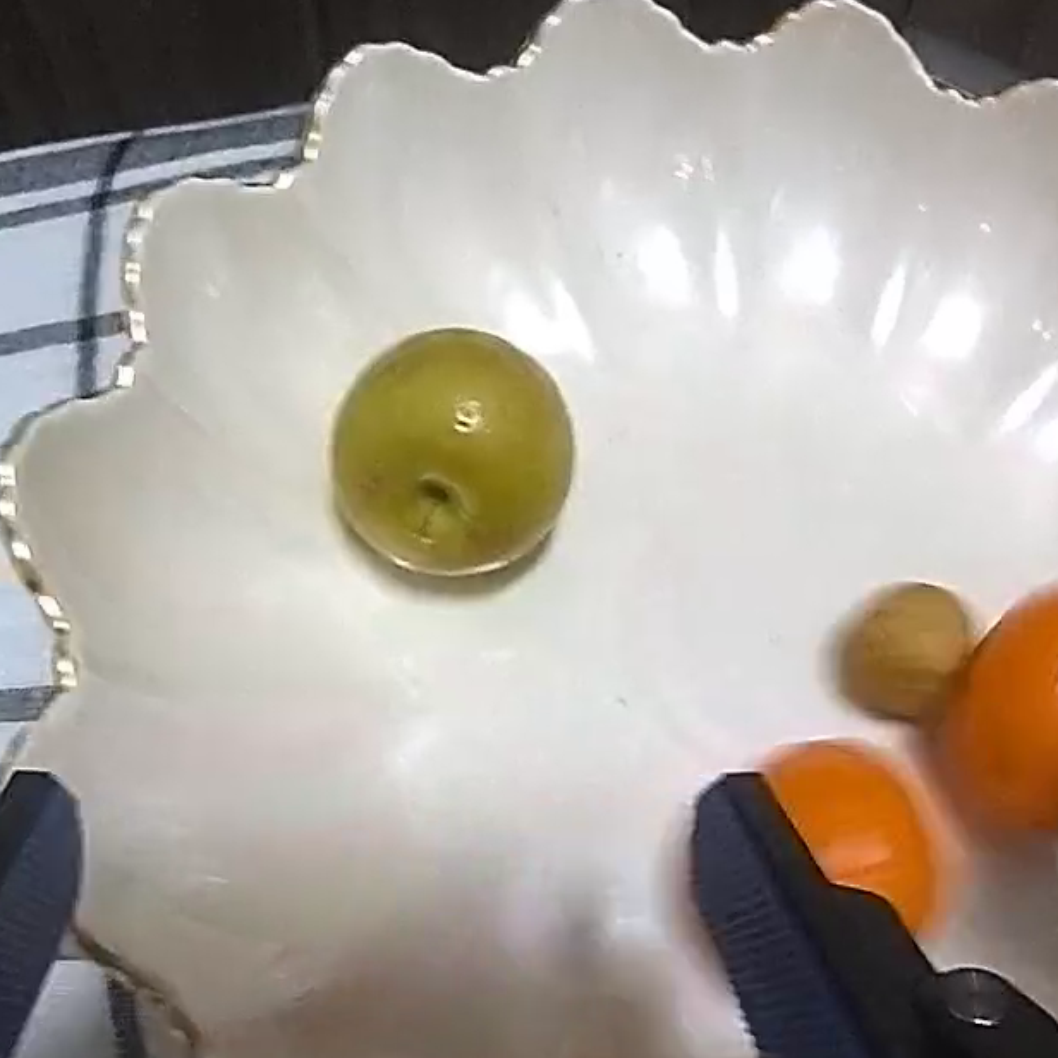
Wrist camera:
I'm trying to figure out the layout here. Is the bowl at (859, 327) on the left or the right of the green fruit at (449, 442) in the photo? Right
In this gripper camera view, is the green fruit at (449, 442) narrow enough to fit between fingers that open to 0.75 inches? No
